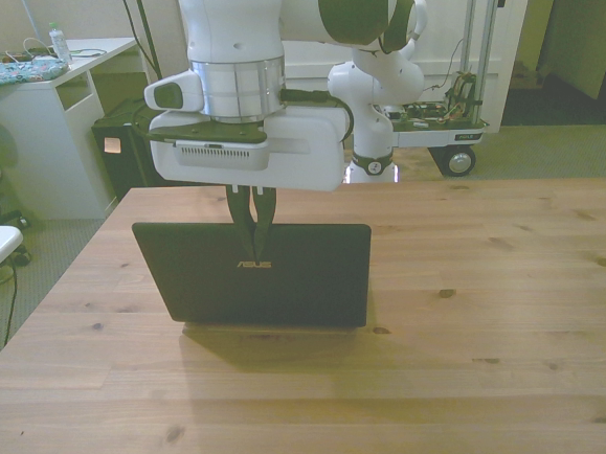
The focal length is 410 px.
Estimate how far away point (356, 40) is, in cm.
39.2
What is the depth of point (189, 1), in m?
0.32
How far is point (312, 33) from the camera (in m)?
0.40
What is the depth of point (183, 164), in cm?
42.4
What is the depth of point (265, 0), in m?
0.33
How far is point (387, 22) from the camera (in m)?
0.39
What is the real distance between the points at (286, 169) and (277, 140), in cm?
3.0
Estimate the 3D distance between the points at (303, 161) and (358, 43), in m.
0.13
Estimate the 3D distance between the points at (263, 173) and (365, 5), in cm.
17.8
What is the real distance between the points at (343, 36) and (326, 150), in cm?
11.2
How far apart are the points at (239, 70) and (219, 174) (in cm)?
11.7
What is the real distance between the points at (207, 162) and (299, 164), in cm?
9.7
